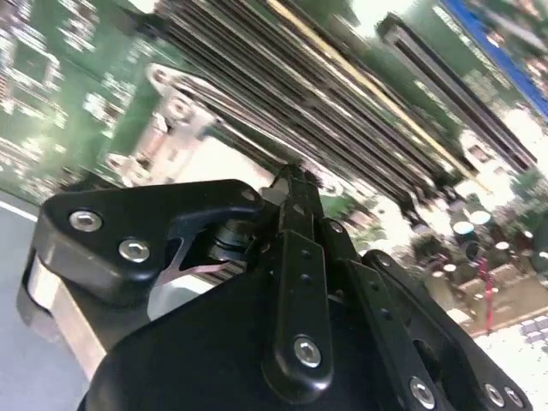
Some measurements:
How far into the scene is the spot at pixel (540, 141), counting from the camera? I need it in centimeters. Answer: about 14.6cm
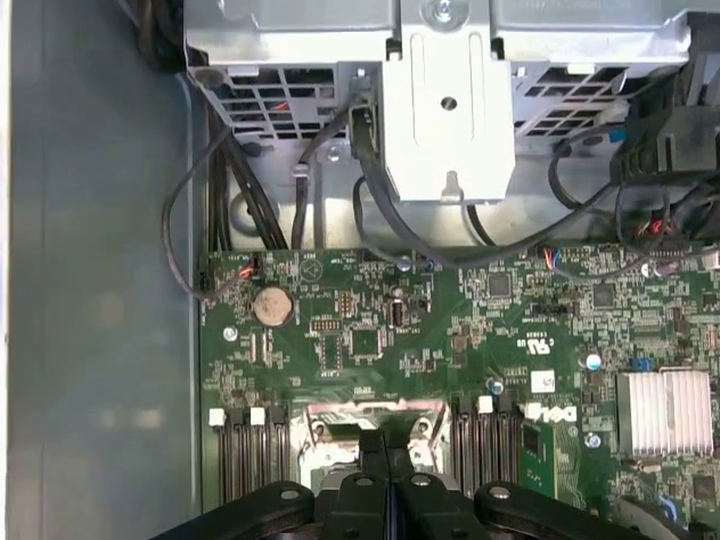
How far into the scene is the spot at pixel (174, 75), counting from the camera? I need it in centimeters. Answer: about 22.2cm
